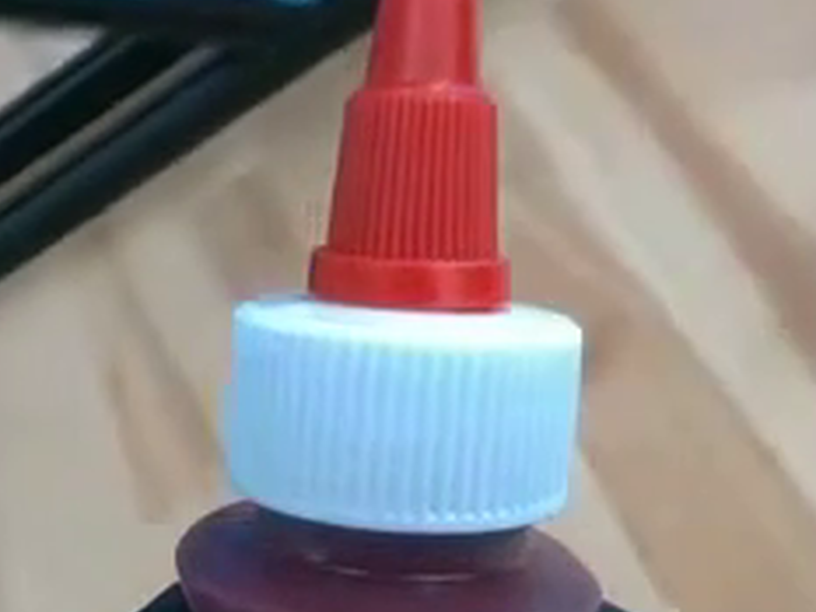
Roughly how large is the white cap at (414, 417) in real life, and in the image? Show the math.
Real span ≈ 2.6 cm
Edge pixels: (229, 411), (576, 423)
Span in pixels = √((576 − 229)² + (423 − 411)²) = 347 px
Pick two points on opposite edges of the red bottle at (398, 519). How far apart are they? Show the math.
Real span ≈ 2.7 cm
Edge pixels: (200, 522), (540, 518)
Span in pixels = √((540 − 200)² + (522 − 518)²) = 340 px
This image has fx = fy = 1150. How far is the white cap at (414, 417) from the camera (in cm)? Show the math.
Depth = focal length × real span ÷ span in pixels = 1150 × 2.6 ÷ 347 = 8.6 cm
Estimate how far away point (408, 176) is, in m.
0.083
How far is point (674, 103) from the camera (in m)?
0.363
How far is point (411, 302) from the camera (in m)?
0.083
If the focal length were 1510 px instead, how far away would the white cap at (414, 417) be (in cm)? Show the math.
Depth = focal length × real span ÷ span in pixels = 1510 × 2.6 ÷ 347 = 11.3 cm
